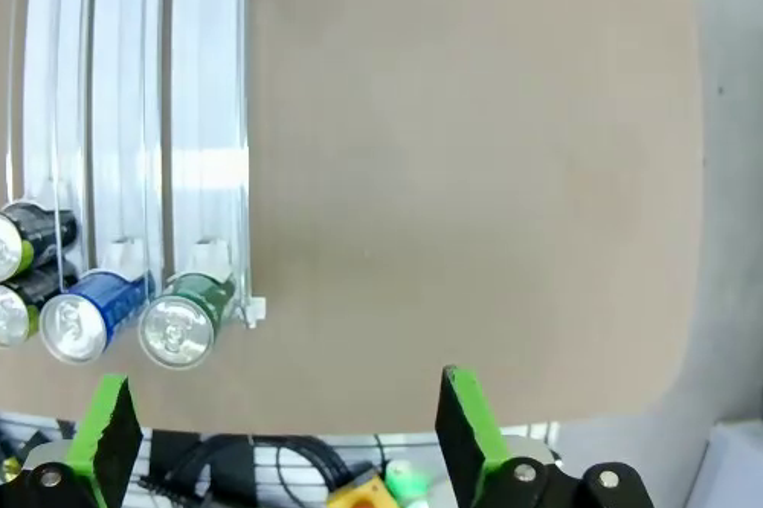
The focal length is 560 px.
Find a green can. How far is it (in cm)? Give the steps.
Position in the image: (182, 321)
Edge pixels: (152, 302), (217, 332)
Span in the image = √((217 - 152)² + (332 - 302)²) = 72 px
Real span ≈ 4.8 cm
Distance = focal length × real span / span in the image = 560 × 4.8 / 72 = 37.3 cm
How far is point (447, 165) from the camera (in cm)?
48.6
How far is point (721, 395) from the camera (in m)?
1.423
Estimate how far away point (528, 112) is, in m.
0.480
